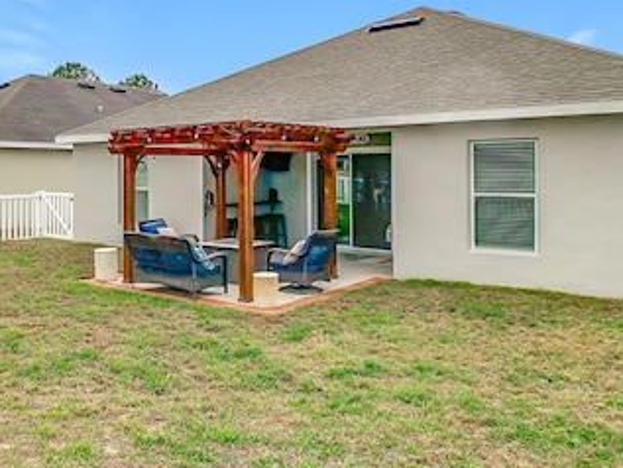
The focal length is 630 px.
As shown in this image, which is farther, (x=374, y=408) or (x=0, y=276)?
(x=0, y=276)

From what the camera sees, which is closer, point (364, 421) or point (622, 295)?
point (364, 421)

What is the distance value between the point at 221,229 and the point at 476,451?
346 inches

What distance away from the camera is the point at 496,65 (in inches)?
429

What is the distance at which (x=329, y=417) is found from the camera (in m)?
4.68

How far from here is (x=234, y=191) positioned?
13010 mm

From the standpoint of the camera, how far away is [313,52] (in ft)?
47.8

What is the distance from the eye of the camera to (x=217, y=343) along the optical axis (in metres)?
6.50

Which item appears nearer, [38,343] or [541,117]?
[38,343]

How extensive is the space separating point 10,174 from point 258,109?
33.0 ft

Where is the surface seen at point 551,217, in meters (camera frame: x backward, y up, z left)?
(-9.50, 0.27, -3.19)

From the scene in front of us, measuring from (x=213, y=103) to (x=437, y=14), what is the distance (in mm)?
5465

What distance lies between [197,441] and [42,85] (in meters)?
21.1

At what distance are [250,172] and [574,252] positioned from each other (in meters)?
4.51

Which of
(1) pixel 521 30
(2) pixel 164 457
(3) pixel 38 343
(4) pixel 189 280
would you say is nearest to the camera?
(2) pixel 164 457

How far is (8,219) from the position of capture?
14274 millimetres

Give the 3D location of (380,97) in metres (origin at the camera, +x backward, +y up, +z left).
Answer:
(-10.89, 2.32, -1.10)

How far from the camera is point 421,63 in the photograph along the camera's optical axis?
11986mm

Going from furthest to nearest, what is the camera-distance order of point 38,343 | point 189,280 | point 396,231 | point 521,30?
1. point 521,30
2. point 396,231
3. point 189,280
4. point 38,343

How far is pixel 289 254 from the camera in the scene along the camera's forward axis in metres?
9.47

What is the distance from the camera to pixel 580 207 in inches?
367

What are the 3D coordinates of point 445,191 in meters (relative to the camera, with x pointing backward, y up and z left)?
(-10.05, 0.67, -1.93)

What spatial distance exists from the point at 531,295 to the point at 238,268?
3.97 metres
